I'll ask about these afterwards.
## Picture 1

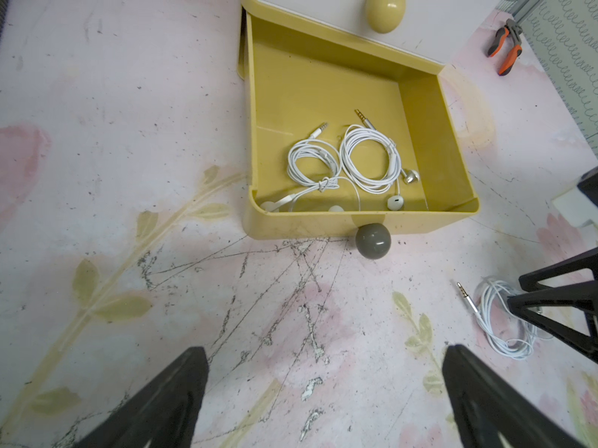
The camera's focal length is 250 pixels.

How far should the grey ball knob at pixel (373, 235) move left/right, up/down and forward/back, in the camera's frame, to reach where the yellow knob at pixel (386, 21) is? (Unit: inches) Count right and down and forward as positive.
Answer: (0.2, -5.7, -0.6)
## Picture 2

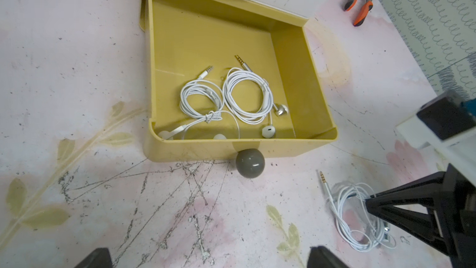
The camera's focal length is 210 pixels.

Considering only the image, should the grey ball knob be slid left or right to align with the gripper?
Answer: left
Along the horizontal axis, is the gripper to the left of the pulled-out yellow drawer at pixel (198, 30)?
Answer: No
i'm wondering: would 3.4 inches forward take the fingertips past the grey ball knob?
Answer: No
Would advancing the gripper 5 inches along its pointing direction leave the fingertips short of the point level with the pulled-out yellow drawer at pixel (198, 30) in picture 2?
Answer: Yes
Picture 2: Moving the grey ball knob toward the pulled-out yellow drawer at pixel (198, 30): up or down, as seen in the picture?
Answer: up
